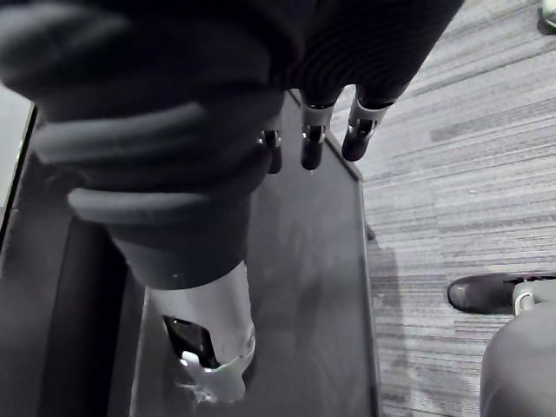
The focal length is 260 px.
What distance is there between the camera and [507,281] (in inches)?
18.58

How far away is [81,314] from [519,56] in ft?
2.89

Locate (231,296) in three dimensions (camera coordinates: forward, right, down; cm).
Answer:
(7.5, -1.1, 2.2)

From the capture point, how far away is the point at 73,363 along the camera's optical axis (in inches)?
2.85

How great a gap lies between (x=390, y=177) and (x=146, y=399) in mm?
671

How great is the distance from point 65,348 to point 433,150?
722mm

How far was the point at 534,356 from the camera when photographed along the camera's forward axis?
0.448 ft

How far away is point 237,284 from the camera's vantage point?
75 millimetres

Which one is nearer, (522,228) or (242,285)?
(242,285)

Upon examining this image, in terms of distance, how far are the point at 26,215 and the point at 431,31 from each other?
11.5 centimetres

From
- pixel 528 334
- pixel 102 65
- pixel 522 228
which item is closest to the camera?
pixel 102 65

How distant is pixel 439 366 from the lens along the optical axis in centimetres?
51.6

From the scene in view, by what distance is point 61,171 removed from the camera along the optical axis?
0.08 m

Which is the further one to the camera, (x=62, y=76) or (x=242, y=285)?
(x=242, y=285)

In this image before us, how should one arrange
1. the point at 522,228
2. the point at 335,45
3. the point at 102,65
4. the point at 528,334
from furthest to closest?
the point at 522,228, the point at 528,334, the point at 335,45, the point at 102,65

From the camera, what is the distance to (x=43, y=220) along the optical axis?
7.5 centimetres

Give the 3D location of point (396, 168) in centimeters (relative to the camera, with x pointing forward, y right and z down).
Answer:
(64.6, 30.8, -12.5)

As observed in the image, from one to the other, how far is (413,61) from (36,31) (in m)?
0.08

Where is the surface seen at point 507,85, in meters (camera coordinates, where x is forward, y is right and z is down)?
(0.571, 0.522, -0.295)

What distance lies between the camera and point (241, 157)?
2.16 inches

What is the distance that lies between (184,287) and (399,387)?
2.121 ft

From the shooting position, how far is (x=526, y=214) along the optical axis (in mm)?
504
